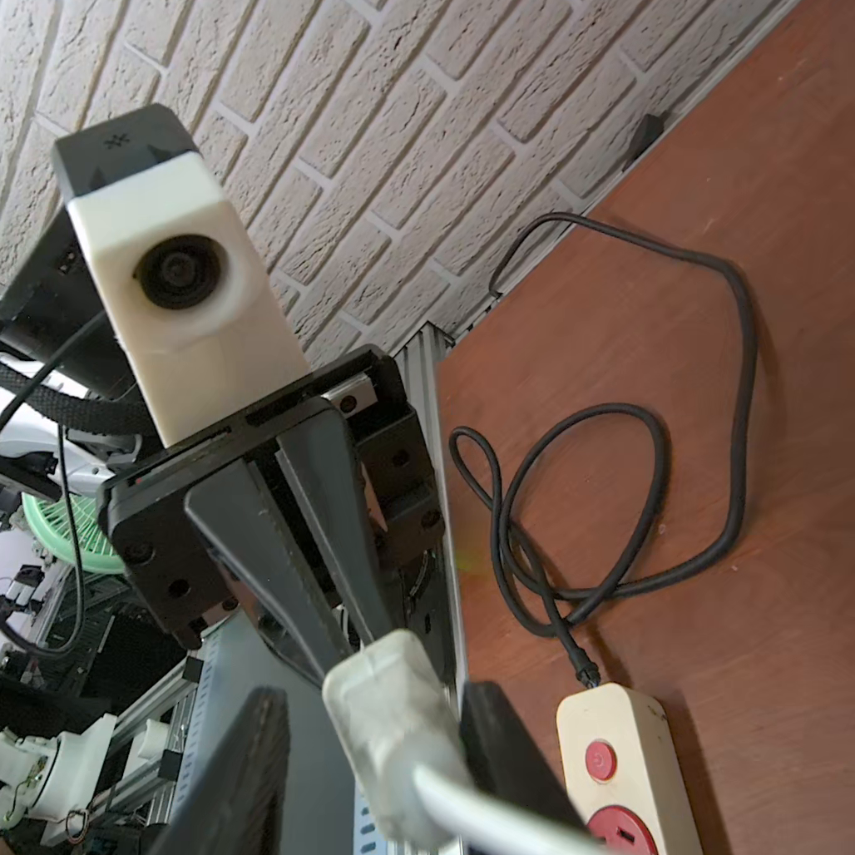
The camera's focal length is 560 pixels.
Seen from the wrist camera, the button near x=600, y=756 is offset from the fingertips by 10.6 centimetres right.
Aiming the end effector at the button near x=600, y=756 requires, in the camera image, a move down.
